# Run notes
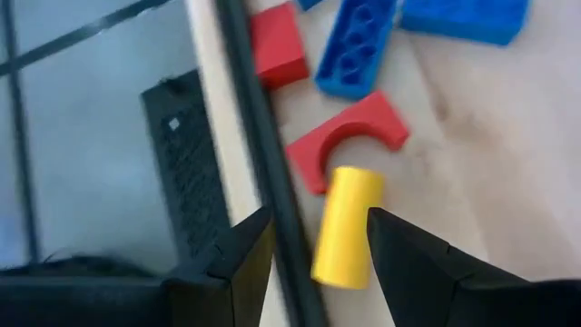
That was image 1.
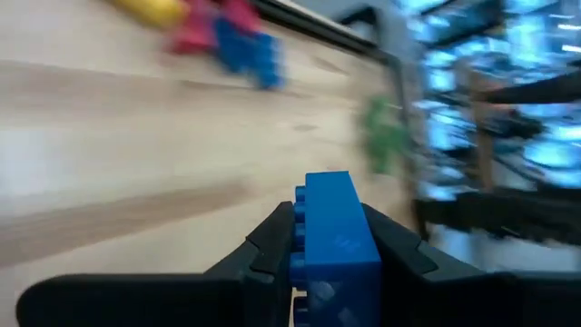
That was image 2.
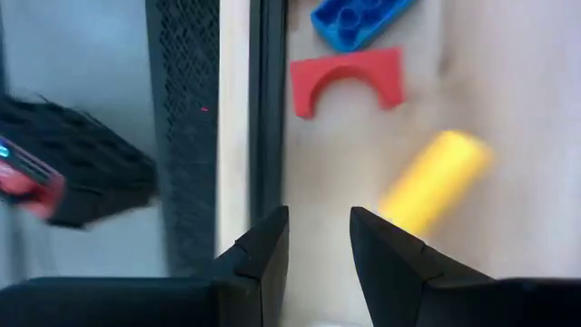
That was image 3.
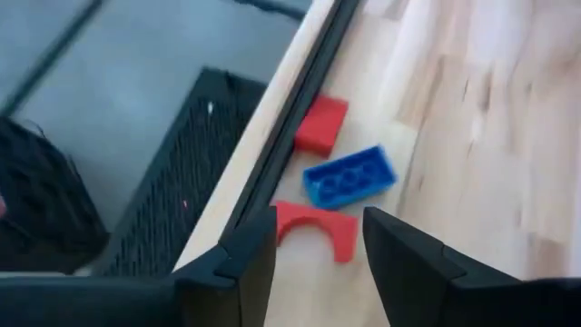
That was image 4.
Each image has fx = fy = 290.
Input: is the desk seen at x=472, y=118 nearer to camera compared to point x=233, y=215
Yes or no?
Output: No
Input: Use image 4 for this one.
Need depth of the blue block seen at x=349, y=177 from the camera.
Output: ~225 millimeters
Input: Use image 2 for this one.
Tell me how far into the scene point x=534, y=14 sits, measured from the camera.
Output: ~2502 millimeters
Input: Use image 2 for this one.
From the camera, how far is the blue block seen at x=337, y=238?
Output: ~78 millimeters
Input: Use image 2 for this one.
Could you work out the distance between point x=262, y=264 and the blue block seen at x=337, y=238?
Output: ~24 millimeters
